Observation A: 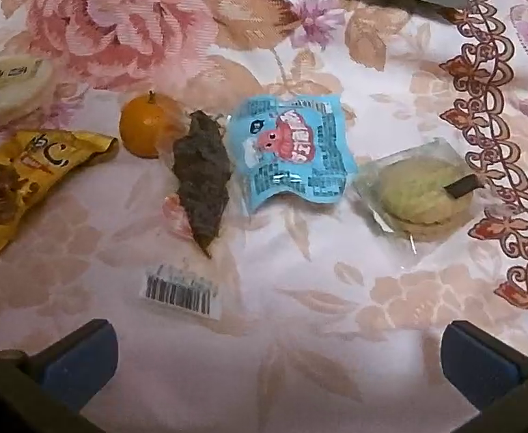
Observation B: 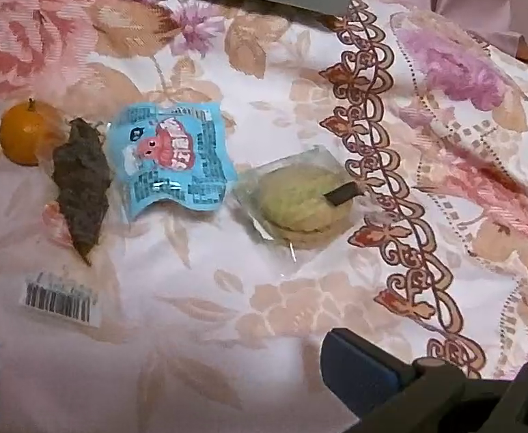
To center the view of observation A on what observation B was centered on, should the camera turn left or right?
Right.
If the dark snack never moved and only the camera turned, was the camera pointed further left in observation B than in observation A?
No.
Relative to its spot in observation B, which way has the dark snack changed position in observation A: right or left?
Right.
